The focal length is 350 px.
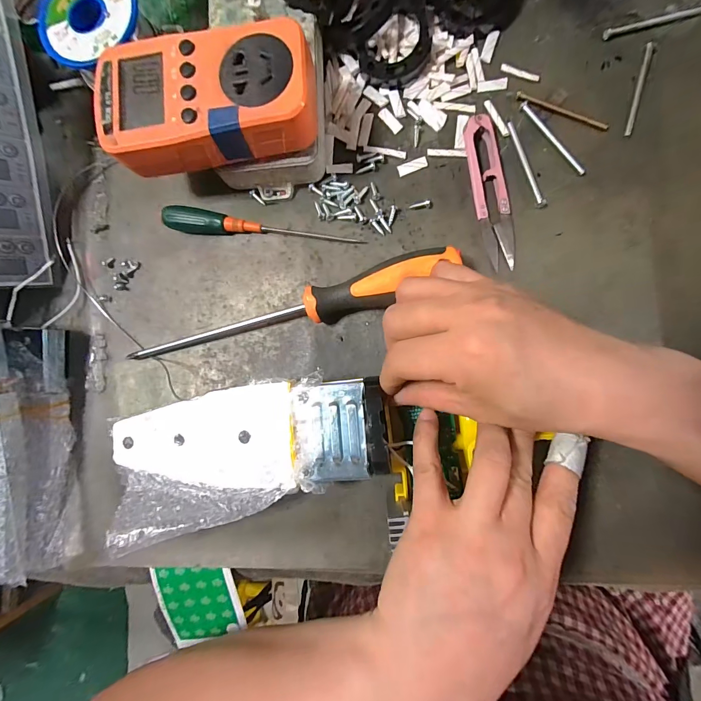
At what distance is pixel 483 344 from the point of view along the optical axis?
14.9 centimetres

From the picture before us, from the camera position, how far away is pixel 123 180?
0.900 feet

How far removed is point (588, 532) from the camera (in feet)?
0.73

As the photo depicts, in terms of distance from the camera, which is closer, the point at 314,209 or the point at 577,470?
the point at 577,470

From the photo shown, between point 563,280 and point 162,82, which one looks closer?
point 162,82

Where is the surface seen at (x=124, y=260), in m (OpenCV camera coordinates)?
(-0.175, -0.069, 0.272)

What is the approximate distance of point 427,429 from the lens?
0.666ft

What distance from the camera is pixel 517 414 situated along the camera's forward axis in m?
0.15

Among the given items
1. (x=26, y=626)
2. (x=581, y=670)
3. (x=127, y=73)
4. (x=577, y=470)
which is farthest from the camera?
(x=26, y=626)

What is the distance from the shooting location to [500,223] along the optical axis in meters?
0.24

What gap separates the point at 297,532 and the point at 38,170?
319 mm

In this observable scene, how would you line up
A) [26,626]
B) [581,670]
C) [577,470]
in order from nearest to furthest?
[577,470] < [581,670] < [26,626]

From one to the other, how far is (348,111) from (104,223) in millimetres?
205

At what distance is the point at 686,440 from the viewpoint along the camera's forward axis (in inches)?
5.72

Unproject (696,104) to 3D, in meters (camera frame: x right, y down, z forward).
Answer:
(0.228, -0.162, 0.231)

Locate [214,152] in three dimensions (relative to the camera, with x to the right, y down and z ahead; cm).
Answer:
(-8.2, -11.9, 21.2)

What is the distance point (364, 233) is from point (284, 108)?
8.8cm

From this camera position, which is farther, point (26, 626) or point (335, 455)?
point (26, 626)

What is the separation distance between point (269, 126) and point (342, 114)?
0.08m

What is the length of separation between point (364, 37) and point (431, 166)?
98 mm

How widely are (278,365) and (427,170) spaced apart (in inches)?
6.88

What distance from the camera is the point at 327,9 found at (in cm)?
23.1

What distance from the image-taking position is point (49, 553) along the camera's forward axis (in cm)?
25.2
